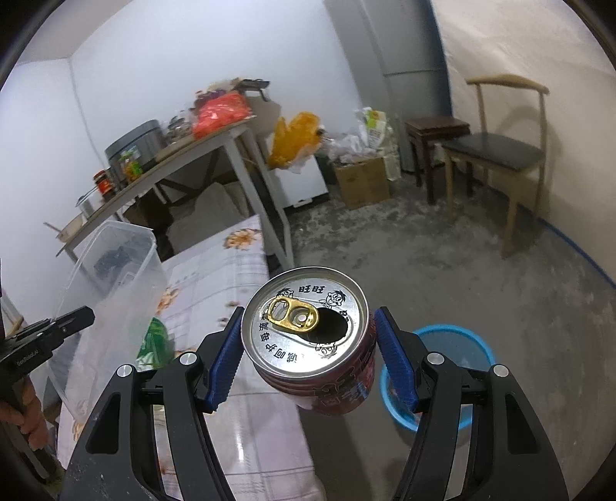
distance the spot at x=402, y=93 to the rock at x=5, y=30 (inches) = no rock in this image
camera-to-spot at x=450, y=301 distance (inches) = 28.8
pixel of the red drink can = x=308, y=339
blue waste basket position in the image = x=474, y=347
